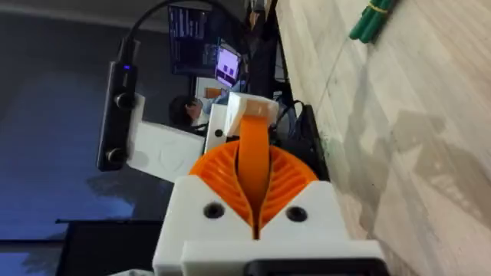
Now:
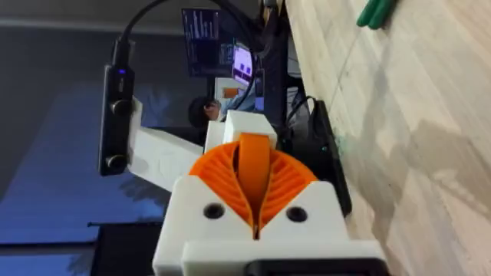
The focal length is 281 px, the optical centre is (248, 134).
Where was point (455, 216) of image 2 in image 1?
[431, 211]
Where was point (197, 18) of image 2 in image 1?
[183, 17]
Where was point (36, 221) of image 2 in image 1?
out of view
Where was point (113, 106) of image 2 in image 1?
[117, 99]
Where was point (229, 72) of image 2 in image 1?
[212, 72]
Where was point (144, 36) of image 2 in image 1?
[125, 30]
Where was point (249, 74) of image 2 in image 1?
[232, 76]
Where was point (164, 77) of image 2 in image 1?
[144, 73]
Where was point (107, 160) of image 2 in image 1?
[107, 154]
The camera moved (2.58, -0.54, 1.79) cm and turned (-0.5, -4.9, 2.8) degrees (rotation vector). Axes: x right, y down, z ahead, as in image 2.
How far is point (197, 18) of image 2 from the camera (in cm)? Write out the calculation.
Match in image 1: (183, 17)
Lens distortion: small
Corrected for the turn = (183, 17) rotated by (0.5, 4.9, -2.8) degrees = (202, 19)
Shift in x = 202 - 197 = 5 px, too small to triangulate
Depth ≈ 168.2 cm
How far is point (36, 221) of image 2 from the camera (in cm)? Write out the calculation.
Match in image 1: out of view, so can't triangulate
Depth ≈ 172.7 cm
